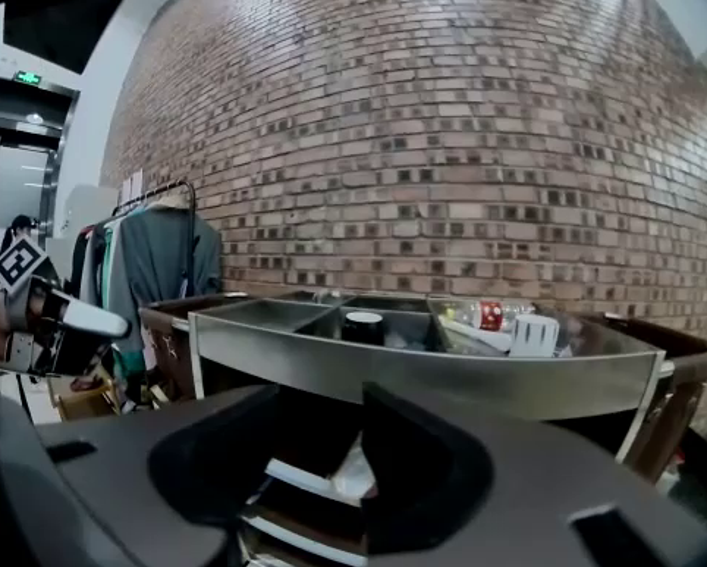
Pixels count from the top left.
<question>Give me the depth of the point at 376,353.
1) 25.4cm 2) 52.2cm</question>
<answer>1</answer>
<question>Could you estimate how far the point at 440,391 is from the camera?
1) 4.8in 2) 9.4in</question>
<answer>2</answer>
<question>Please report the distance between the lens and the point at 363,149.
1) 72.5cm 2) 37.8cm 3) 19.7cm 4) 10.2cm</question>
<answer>1</answer>
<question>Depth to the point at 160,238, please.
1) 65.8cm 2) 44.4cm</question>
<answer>1</answer>
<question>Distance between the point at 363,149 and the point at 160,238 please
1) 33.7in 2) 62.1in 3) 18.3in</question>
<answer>1</answer>
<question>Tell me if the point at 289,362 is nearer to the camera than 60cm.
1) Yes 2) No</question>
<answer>1</answer>
